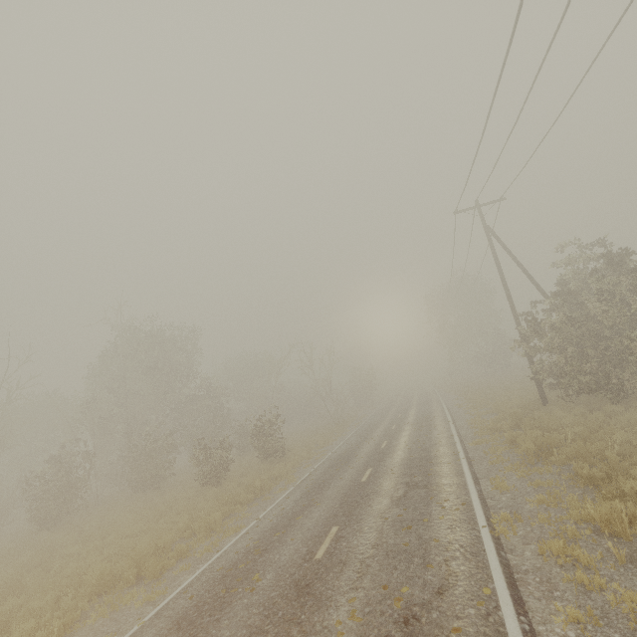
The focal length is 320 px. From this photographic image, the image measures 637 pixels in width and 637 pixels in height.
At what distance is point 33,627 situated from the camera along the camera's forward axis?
7.33 m

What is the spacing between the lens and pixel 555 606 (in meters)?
4.57

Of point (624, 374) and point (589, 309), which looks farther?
point (589, 309)

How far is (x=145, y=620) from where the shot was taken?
686 cm

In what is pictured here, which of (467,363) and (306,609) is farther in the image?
(467,363)

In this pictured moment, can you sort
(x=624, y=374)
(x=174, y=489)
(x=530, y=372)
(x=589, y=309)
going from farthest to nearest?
(x=530, y=372)
(x=174, y=489)
(x=589, y=309)
(x=624, y=374)

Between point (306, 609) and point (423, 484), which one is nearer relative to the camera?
point (306, 609)

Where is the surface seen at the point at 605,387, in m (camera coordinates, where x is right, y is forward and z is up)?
(12.56, 13.93, -3.03)

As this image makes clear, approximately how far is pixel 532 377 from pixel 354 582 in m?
15.8

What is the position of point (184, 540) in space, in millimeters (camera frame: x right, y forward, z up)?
(-4886, 11625, -8119)

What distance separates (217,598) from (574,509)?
25.6 ft

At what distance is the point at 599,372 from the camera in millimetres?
14023

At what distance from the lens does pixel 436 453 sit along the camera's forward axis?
13125 mm

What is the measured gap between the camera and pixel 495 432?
14586mm

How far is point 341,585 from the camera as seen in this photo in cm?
600

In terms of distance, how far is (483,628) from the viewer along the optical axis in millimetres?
4379

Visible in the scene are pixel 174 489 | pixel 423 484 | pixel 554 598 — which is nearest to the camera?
pixel 554 598

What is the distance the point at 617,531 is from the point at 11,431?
29.3 meters

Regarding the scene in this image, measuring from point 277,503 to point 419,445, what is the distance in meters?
7.00

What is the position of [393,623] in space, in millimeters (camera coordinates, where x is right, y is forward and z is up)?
(1134, 4805, -4602)

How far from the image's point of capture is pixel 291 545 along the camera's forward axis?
823 centimetres

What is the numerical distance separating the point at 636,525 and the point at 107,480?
3155 cm
